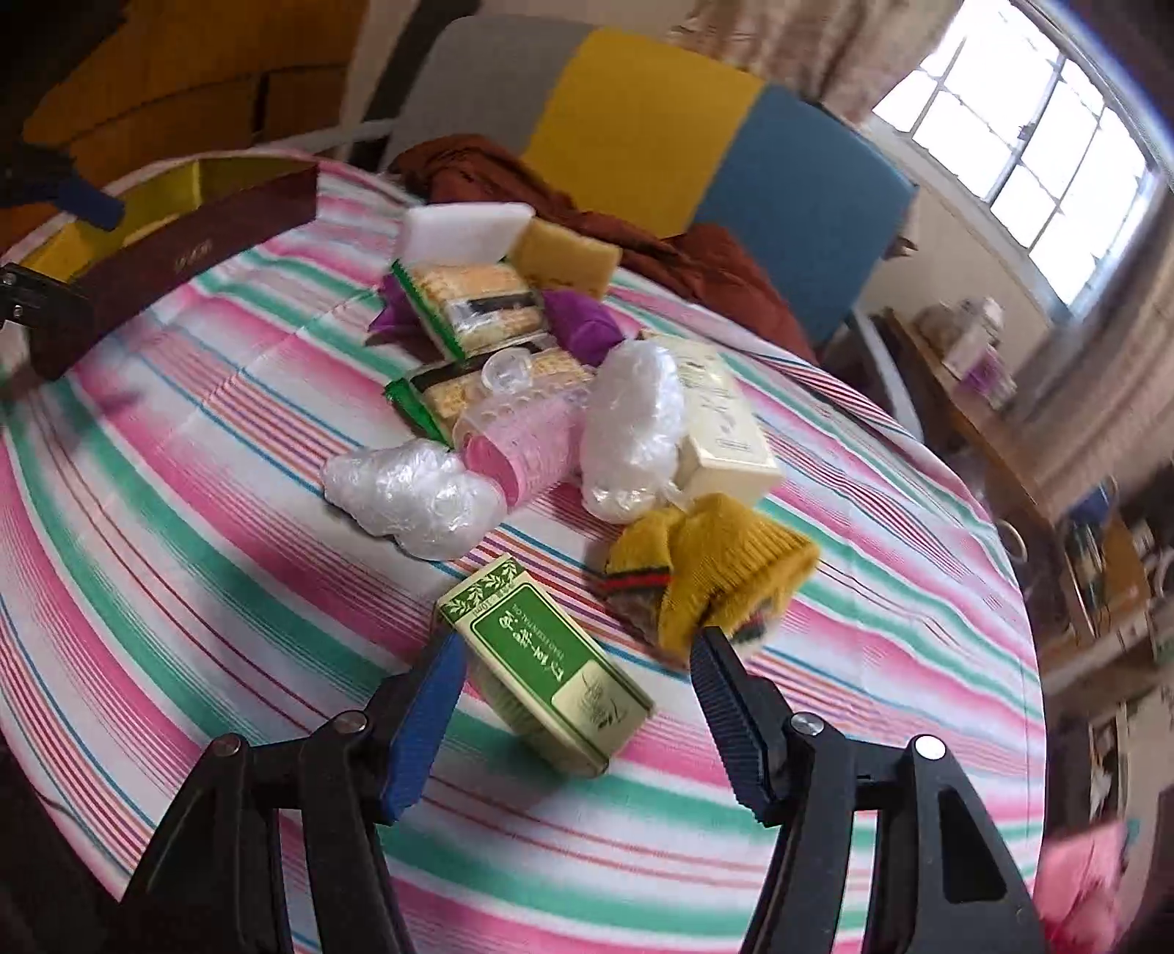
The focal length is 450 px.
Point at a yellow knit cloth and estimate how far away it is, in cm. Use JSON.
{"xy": [723, 561], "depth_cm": 14.0}
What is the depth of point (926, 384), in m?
0.655
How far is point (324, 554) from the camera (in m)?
0.144
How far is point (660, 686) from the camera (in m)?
0.161
